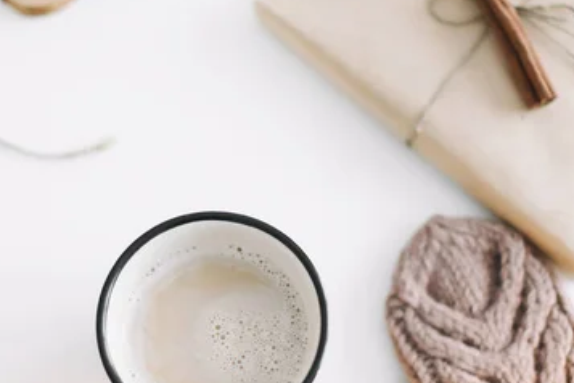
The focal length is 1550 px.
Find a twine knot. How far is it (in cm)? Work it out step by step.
Location: (476, 15)
Endpoints: (428, 2), (573, 18)
Span in the image = √((573 - 428)² + (18 - 2)²) = 146 px
Real span ≈ 6.2 cm
Depth = focal length · real span / span in the image = 1550 · 6.2 / 146 = 65.8 cm
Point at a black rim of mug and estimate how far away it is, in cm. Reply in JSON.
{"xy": [106, 308], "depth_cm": 57.9}
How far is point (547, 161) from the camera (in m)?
0.649
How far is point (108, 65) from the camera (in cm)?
67.3
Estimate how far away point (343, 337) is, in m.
0.649
